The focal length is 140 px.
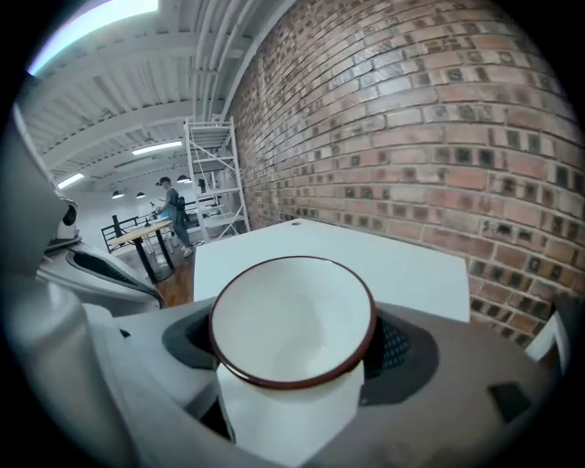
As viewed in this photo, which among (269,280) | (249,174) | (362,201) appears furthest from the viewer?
(249,174)

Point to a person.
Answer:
(169, 206)

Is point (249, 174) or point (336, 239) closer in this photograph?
point (336, 239)

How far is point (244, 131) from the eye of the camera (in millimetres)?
1270

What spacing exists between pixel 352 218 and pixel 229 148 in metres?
2.300

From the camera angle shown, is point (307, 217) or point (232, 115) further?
point (232, 115)

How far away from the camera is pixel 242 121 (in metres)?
1.254

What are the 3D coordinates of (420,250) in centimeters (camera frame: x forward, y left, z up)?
(33.4, -39.3, -6.2)

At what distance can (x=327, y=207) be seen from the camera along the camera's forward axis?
0.660m

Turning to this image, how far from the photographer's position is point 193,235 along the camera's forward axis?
3380 mm

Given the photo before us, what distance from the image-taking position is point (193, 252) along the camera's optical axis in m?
2.447

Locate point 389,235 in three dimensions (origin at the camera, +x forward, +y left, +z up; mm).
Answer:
(438, -351, -17)

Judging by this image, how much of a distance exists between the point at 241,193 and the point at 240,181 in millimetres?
196

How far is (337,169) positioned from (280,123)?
0.557m

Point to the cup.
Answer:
(292, 319)

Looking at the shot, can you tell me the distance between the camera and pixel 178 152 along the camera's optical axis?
3.469 m

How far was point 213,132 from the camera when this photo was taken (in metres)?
1.453

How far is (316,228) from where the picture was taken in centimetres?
63.7

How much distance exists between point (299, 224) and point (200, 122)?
178.6cm
